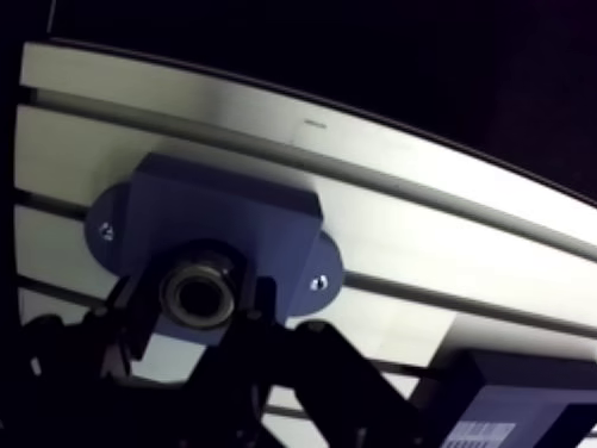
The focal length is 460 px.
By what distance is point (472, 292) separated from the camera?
0.224m

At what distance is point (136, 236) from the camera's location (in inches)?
6.79

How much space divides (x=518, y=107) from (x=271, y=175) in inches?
4.60

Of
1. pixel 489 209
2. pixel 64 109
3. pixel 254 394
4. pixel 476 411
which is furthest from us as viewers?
pixel 476 411

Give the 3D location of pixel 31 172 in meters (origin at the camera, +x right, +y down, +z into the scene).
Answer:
(-0.123, -0.025, 0.184)

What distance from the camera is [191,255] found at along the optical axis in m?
0.168

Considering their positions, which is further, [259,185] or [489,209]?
[489,209]

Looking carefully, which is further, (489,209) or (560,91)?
(489,209)

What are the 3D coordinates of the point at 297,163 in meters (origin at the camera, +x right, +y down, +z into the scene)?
(0.000, -0.026, 0.196)

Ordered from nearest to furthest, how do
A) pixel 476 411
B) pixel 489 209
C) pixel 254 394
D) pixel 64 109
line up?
pixel 254 394, pixel 64 109, pixel 489 209, pixel 476 411

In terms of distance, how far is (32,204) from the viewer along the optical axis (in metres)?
0.194

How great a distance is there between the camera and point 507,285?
22.4 cm

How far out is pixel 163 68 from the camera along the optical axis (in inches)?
6.69

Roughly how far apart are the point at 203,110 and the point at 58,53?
0.068 m

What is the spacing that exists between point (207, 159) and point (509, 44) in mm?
141

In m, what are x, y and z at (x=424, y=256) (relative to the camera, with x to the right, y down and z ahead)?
(0.061, 0.015, 0.213)

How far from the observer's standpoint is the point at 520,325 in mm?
238

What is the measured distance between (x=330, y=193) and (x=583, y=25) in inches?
5.79

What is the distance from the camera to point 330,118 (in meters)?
0.183

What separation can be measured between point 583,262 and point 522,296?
0.139 feet

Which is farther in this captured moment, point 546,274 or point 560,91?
point 546,274

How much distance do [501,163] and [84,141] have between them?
0.616ft

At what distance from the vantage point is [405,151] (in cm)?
19.0
